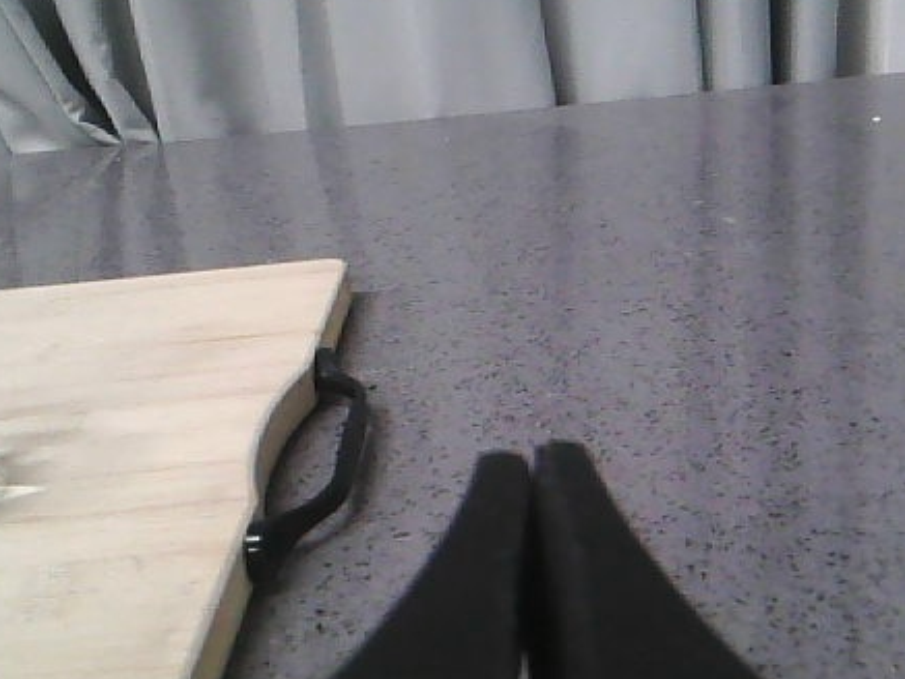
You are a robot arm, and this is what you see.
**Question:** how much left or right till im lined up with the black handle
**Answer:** The TCP must translate sideways to align with the black handle, by 6.8 cm left.

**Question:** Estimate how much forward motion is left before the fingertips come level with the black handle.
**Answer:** Only counting the approach direction, the black handle is forward of the fingertip plane by 12.2 cm.

